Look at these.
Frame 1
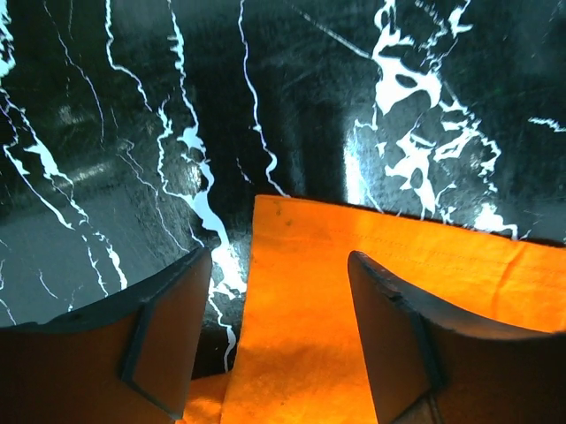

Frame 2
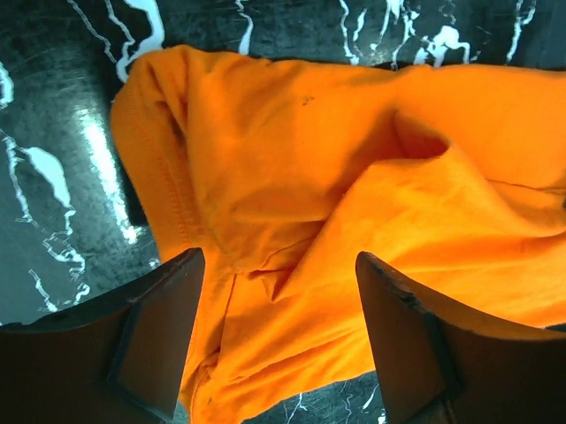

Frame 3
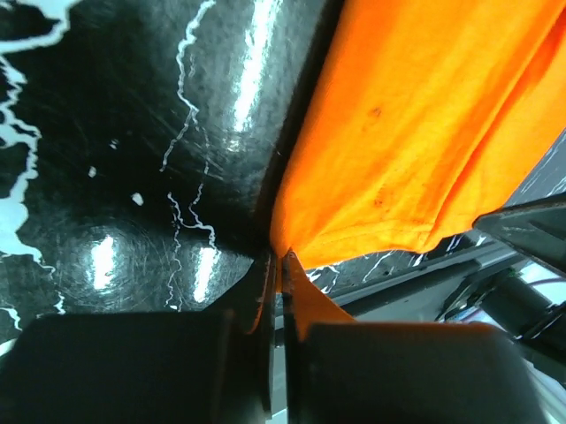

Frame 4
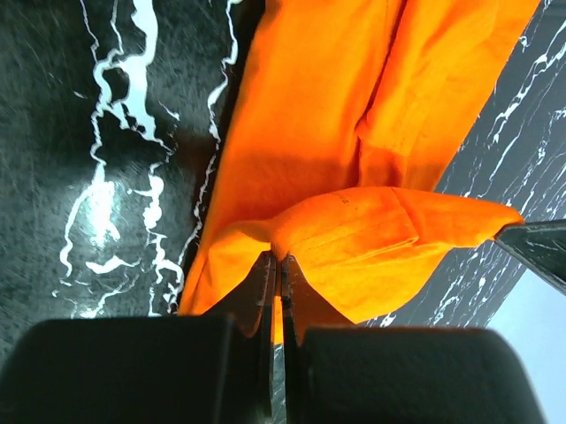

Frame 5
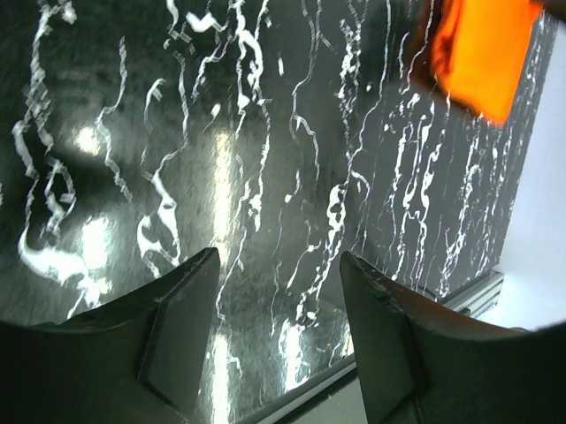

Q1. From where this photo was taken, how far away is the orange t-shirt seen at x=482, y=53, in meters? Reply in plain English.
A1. 0.389 meters from the camera.

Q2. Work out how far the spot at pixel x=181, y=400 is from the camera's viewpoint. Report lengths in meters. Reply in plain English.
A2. Close to 0.098 meters.

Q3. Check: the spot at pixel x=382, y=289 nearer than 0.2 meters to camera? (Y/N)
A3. Y

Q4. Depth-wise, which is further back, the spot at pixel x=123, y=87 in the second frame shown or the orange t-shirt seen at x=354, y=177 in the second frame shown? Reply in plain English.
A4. The orange t-shirt seen at x=354, y=177 in the second frame shown is the more distant one.

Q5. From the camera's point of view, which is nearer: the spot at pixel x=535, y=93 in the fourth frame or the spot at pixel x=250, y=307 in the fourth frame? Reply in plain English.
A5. The spot at pixel x=250, y=307 in the fourth frame.

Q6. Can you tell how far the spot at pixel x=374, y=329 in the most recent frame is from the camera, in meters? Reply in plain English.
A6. That's 0.099 meters.

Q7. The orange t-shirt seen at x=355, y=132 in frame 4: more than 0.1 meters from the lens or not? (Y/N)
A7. Y

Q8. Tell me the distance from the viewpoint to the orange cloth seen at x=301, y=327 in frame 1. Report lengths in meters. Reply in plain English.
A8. Estimated at 0.175 meters.

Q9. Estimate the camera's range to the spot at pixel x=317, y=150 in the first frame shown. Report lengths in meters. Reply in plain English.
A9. 0.152 meters from the camera.

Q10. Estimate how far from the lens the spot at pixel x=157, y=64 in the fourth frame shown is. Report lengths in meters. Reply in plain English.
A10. I'd estimate 0.139 meters.

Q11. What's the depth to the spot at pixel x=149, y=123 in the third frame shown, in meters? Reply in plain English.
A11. It's roughly 0.088 meters from the lens.

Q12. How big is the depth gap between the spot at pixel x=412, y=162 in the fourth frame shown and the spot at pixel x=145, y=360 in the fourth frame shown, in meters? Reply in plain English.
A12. Roughly 0.208 meters farther from the camera.

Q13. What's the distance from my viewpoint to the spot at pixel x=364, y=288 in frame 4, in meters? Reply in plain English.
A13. Its depth is about 0.257 meters.

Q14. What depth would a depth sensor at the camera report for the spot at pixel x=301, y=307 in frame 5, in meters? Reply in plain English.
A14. Roughly 0.316 meters.

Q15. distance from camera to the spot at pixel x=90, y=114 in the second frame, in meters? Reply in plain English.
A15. That's 0.132 meters.

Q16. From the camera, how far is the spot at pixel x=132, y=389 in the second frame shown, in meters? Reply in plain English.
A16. The spot at pixel x=132, y=389 in the second frame shown sits about 0.079 meters away.

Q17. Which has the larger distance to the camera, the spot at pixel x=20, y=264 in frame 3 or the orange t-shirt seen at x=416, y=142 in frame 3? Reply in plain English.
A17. The more distant is the orange t-shirt seen at x=416, y=142 in frame 3.

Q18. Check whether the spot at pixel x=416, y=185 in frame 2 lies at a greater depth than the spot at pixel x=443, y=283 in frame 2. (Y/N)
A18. N

